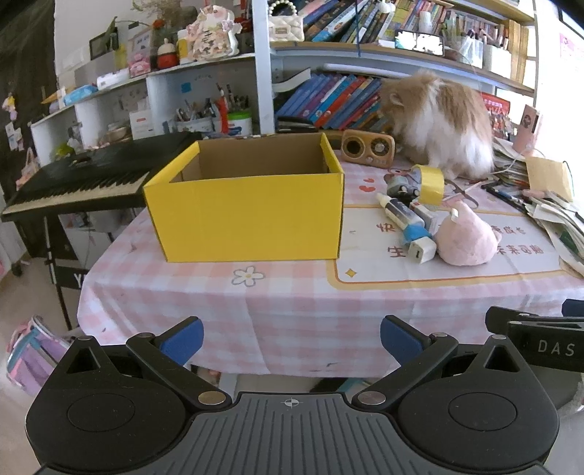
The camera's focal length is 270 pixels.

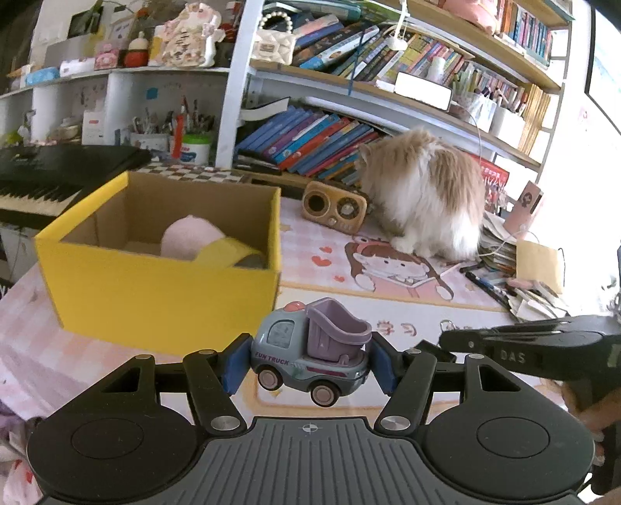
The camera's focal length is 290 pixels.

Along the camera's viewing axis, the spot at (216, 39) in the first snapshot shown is 56.6 cm out.
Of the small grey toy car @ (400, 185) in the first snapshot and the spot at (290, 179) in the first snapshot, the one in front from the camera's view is the spot at (290, 179) in the first snapshot.
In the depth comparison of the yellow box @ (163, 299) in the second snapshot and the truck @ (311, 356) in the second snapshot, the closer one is the truck.
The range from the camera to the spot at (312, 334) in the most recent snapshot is 12.2 cm.
